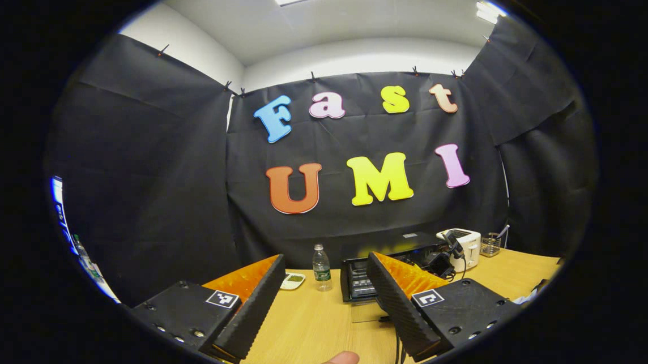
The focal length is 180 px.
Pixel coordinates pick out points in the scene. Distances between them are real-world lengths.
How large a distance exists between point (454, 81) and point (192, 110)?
181.8 centimetres

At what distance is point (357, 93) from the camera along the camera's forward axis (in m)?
1.022

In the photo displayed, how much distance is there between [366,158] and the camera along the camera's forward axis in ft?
3.080

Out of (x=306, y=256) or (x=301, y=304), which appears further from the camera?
(x=306, y=256)

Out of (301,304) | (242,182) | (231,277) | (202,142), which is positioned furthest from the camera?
(242,182)

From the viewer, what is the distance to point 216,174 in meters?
0.848

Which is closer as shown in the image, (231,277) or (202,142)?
(231,277)

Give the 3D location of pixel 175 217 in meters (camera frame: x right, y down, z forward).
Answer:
(-0.659, 0.183, 0.586)

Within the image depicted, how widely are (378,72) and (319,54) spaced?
2.722 ft

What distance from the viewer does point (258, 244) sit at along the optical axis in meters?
0.899

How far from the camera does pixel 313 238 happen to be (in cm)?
87.0

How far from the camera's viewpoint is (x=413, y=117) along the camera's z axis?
96.1 centimetres

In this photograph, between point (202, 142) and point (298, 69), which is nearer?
point (202, 142)

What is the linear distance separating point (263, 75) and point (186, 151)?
1440 millimetres

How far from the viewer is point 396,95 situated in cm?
99.7

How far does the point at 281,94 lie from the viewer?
1.050m

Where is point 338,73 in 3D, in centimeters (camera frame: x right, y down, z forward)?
(10.3, -90.1, 109.9)

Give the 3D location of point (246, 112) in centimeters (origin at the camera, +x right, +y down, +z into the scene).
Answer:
(-51.1, -51.5, 103.1)

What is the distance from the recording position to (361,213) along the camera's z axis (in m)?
0.873

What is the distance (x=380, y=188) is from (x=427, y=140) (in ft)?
1.444

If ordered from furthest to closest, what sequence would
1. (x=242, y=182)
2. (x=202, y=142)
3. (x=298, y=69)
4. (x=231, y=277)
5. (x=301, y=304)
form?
(x=298, y=69)
(x=242, y=182)
(x=202, y=142)
(x=301, y=304)
(x=231, y=277)

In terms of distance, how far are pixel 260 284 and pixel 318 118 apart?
103.8cm

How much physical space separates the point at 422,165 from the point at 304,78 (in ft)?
3.407
